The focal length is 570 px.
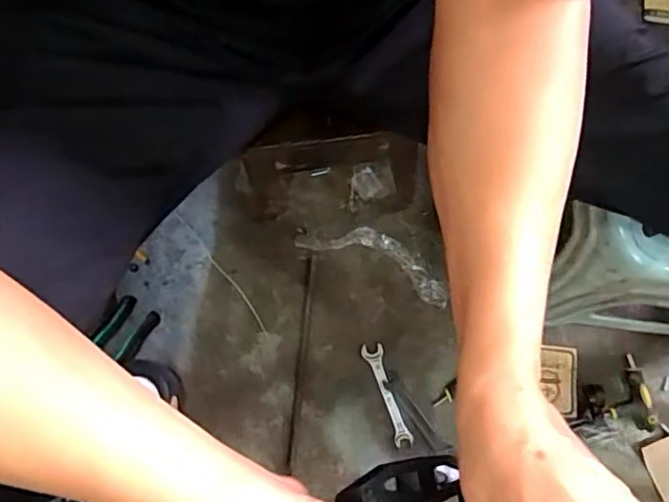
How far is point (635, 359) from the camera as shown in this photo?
0.756 metres

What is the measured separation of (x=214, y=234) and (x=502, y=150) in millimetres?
586

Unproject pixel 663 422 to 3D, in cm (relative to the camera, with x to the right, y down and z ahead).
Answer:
(44.0, 22.9, 74.2)

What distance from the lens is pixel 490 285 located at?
11.82 inches

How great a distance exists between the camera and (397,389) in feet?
2.507

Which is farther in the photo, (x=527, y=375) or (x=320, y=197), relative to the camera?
(x=320, y=197)

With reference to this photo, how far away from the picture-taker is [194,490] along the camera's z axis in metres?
0.281

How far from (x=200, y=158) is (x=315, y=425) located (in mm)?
445

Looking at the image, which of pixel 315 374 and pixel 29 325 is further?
pixel 315 374

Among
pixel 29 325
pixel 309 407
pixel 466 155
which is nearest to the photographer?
pixel 29 325

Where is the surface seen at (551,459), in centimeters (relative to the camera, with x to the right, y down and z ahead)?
(10.0, 9.6, 25.7)

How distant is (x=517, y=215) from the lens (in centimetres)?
30.3

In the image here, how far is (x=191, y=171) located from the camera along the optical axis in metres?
0.448

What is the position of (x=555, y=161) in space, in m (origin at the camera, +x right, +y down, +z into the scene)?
(0.125, -0.051, 0.318)

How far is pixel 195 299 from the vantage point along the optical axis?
817 millimetres

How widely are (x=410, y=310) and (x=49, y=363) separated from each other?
57.0 centimetres

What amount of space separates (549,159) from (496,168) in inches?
1.28

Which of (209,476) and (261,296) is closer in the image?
(209,476)

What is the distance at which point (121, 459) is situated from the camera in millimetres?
269

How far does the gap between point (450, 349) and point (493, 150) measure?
0.497 m

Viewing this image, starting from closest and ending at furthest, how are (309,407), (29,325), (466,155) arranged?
(29,325), (466,155), (309,407)

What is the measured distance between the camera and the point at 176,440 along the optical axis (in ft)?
0.951

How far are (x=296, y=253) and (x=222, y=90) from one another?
0.398 meters
